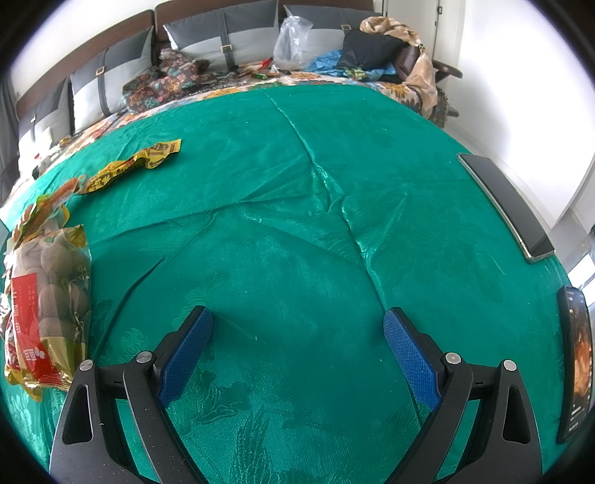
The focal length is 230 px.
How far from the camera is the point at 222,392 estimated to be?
9.0 centimetres

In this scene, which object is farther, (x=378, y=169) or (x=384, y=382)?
(x=378, y=169)

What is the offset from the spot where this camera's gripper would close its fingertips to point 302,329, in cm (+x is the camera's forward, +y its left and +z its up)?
(-2.0, -0.3, -0.5)

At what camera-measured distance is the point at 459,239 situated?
0.464 ft

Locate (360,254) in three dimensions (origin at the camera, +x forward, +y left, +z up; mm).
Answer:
(136, -40, -5)

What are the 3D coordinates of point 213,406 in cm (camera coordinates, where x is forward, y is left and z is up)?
(8.5, 3.9, -7.6)

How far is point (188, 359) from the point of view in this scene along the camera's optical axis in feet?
0.26

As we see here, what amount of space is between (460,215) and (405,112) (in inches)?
9.81

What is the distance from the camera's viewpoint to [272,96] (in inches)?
13.29

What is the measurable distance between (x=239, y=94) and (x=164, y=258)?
373 mm

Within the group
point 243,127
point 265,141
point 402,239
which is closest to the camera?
point 402,239

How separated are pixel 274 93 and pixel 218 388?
16.91 inches

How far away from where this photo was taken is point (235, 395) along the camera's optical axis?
0.09 m

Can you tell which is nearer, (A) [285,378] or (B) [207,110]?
(A) [285,378]

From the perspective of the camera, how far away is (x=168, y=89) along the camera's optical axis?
2.018ft

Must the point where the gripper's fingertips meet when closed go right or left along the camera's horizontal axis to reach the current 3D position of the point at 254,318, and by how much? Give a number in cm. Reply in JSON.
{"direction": "left", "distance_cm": 2.2}

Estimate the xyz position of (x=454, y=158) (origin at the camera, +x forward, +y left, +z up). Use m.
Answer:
(0.217, -0.197, 0.108)

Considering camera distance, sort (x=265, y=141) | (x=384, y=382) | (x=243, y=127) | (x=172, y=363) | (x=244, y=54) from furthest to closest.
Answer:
1. (x=244, y=54)
2. (x=243, y=127)
3. (x=265, y=141)
4. (x=384, y=382)
5. (x=172, y=363)

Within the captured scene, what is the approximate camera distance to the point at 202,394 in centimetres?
8.8

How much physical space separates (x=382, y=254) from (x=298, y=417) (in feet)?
0.34

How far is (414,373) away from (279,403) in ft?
0.20

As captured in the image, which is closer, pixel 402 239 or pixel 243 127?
pixel 402 239

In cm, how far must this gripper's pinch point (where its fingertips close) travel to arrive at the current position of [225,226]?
7.2

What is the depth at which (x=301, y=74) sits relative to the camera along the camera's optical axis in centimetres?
76.6

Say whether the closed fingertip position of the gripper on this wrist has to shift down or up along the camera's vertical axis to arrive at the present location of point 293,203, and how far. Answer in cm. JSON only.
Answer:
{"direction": "up", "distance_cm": 6.7}

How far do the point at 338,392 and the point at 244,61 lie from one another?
3.868 feet

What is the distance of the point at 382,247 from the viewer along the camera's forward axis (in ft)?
0.46
